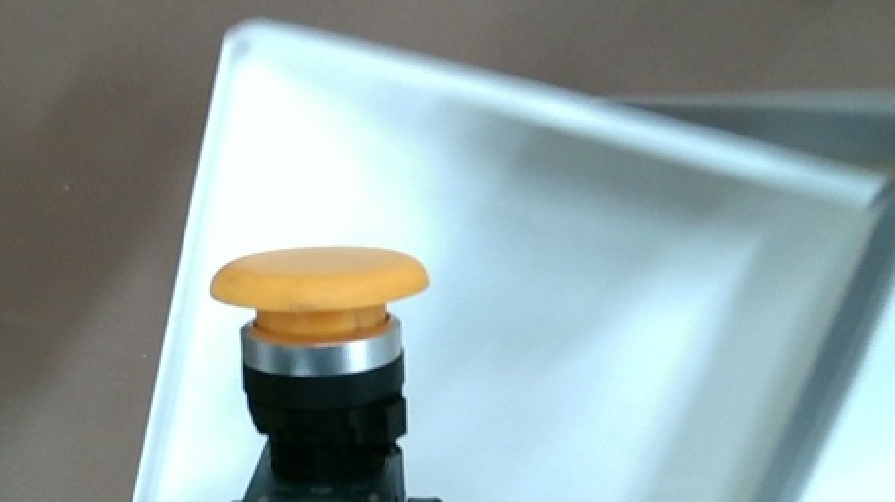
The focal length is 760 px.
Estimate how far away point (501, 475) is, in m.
0.247
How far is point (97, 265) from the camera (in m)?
0.445
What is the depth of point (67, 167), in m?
0.431
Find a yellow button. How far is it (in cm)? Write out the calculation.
Position in the image: (311, 295)
Edge pixels: (221, 300), (423, 288)
Apparent size = sqrt((423 - 221)^2 + (300 - 288)^2) = 202 px
Real size: about 3.5 cm
Depth = focal length * real size / apparent size = 760 * 3.5 / 202 = 13.2 cm
